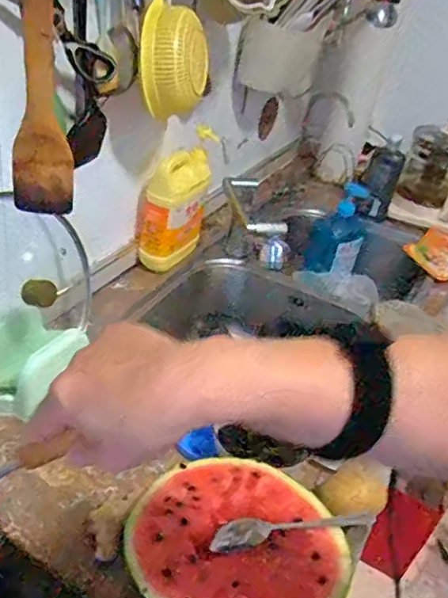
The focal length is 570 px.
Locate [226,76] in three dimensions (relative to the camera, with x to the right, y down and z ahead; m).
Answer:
(0.003, -0.461, 1.185)

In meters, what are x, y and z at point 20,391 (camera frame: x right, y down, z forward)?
(-0.275, 0.125, 0.735)

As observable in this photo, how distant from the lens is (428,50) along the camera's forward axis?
1493 millimetres

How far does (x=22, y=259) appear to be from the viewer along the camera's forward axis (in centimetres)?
82.4

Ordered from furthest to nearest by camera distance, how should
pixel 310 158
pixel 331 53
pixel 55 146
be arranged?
pixel 310 158
pixel 331 53
pixel 55 146

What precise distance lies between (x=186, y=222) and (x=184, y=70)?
29.0 centimetres

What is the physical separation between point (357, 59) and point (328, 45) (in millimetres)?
129

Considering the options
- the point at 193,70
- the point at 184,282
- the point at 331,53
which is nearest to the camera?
the point at 193,70

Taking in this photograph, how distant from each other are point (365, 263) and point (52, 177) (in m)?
0.891

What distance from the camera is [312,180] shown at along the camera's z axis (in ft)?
5.203

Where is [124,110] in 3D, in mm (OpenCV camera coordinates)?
(-161, -303, 900)

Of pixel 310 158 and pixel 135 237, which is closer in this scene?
pixel 135 237

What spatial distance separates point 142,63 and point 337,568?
0.661m

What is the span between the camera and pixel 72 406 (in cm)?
30.0

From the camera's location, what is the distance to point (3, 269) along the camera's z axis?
798mm

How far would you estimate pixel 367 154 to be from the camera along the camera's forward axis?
165.0 cm

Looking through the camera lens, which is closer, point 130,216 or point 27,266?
point 27,266

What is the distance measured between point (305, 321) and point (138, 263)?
36.4 cm

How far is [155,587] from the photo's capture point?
49.0 cm

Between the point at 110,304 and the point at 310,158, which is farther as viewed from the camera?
the point at 310,158

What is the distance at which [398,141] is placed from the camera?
4.758 feet

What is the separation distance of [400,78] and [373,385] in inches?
56.37

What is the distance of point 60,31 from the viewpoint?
66.3 cm
